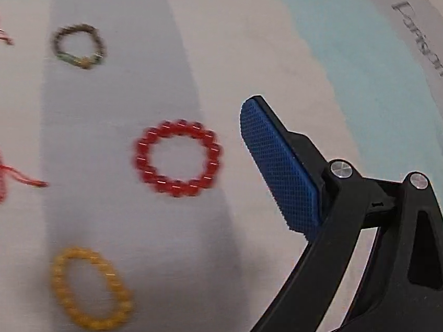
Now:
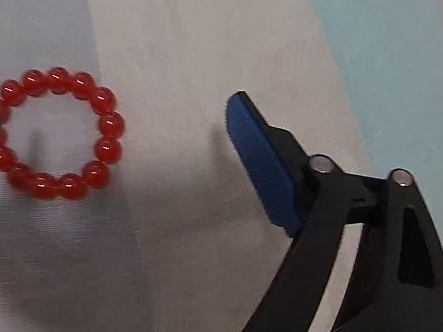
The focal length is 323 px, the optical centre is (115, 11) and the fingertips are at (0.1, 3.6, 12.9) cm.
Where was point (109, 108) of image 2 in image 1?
[213, 142]
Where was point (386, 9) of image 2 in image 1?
[381, 76]
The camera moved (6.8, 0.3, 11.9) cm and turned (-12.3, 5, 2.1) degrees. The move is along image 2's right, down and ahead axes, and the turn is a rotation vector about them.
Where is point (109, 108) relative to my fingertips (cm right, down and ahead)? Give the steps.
In image 1: (213, 142)
Lens distortion: too large to triangulate
Depth ~ 15.9 cm
Right of the camera ~ -0.3 cm
Down from the camera ~ 5.0 cm
From the fingertips = (right, down, depth) - fingertips = (-0.3, 5.0, 15.9) - (0.1, 3.6, 12.9) = (-0.4, 1.4, 3.0) cm
Between the fingers? no
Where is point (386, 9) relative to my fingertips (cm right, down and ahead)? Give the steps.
In image 1: (381, 76)
Lens distortion: too large to triangulate
Depth ~ 18.8 cm
Right of the camera ~ 21.4 cm
Down from the camera ~ -0.2 cm
From the fingertips = (right, down, depth) - fingertips = (21.4, -0.2, 18.8) - (0.1, 3.6, 12.9) = (21.3, -3.8, 5.9) cm
Between the fingers? no
